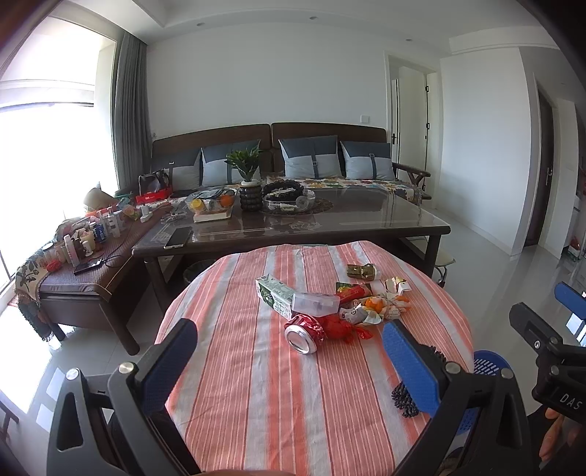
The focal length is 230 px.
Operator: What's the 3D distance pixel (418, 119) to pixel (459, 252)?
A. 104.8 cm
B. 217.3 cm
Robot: B
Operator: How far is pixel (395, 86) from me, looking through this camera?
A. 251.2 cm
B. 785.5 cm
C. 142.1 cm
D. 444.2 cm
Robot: A
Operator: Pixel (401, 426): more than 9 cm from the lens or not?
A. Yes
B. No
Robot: A
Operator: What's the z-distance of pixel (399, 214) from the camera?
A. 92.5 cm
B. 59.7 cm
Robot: A
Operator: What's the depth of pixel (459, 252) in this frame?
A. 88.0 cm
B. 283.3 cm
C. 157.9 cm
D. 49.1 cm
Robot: C
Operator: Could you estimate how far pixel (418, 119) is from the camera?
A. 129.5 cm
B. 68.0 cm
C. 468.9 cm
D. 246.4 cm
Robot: D
